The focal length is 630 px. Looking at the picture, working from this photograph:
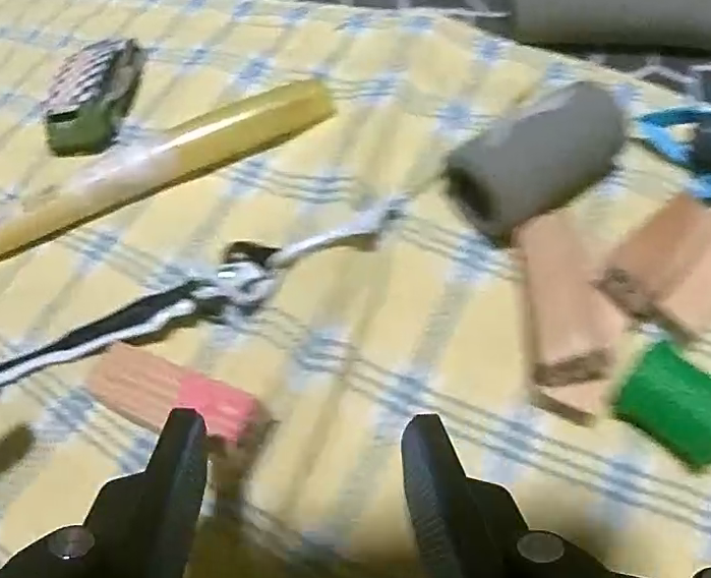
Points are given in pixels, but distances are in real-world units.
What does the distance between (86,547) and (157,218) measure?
0.447ft

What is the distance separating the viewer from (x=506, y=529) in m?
0.086

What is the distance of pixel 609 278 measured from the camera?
15.0 cm

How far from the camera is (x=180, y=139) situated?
19.5cm

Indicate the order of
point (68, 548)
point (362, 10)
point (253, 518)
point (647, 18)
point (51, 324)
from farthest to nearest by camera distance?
point (362, 10)
point (647, 18)
point (51, 324)
point (253, 518)
point (68, 548)

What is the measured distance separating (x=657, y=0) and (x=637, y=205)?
0.323 ft

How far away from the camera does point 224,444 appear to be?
140mm

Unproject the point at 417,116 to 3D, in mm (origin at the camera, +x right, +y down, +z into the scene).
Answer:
(21, -57, 202)

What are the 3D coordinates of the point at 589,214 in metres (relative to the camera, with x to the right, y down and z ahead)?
(0.071, -0.022, 0.179)

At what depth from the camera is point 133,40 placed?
238mm

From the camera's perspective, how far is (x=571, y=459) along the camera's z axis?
5.58 inches

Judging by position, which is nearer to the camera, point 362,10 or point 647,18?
point 647,18

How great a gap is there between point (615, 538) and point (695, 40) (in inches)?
7.61

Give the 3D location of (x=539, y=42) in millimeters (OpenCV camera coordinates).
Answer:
(73, -95, 223)

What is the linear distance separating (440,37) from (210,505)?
182 millimetres

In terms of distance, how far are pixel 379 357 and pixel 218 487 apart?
0.053 meters

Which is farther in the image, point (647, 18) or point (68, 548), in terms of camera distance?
point (647, 18)

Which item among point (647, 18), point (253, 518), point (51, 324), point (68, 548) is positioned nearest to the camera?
point (68, 548)

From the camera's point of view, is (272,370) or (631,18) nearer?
(272,370)

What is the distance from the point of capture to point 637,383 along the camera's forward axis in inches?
5.35

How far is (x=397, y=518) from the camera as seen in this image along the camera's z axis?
0.455 feet

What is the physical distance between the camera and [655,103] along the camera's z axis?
0.203 m

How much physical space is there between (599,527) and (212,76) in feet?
0.672
